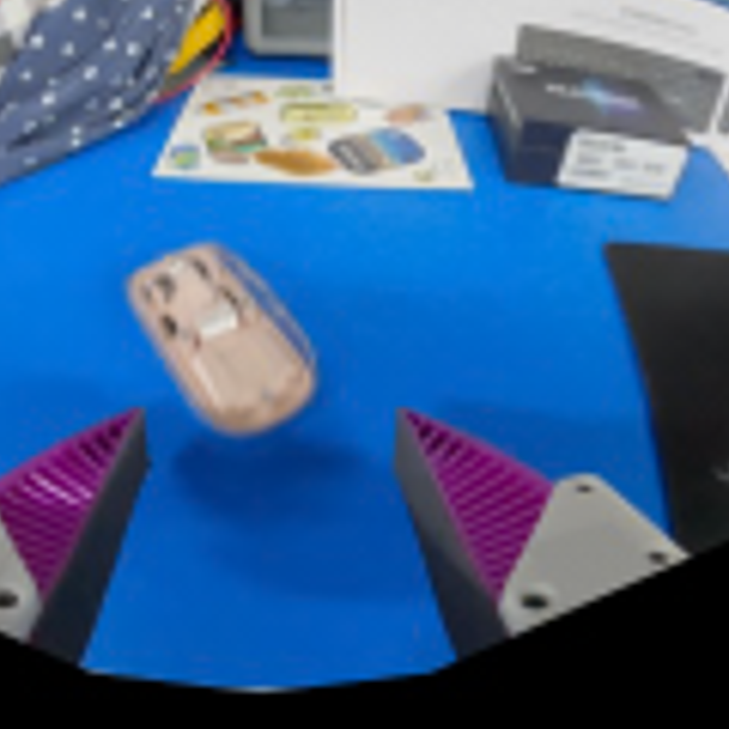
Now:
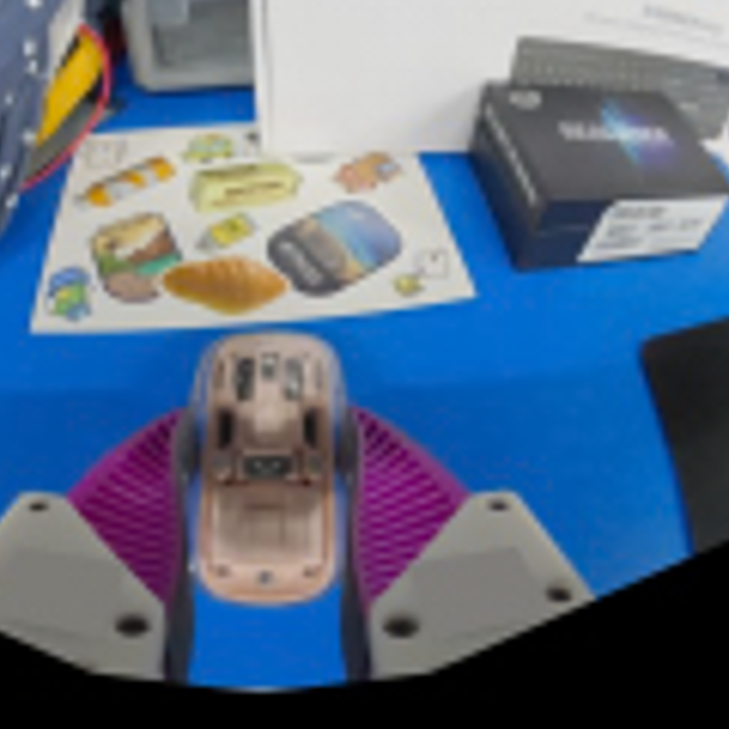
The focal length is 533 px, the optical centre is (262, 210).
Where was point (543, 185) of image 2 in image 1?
[524, 114]
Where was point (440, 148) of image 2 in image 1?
[464, 106]
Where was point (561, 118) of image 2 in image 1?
[549, 80]
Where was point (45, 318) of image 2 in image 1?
[164, 169]
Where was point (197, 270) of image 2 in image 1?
[278, 152]
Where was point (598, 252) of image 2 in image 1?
[573, 177]
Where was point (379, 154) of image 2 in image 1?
[417, 105]
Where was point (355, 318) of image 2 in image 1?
[383, 190]
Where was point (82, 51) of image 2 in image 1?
[210, 14]
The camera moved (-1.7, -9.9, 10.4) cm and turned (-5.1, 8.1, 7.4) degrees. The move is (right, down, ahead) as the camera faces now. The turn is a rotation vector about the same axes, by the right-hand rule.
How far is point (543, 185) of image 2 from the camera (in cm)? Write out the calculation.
Same point in image 1: (524, 114)
Lens distortion: too large to triangulate
Depth by eye ~ 21.9 cm
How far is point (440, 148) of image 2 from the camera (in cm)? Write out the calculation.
Same point in image 1: (464, 106)
Lens distortion: too large to triangulate
Depth by eye ~ 30.9 cm
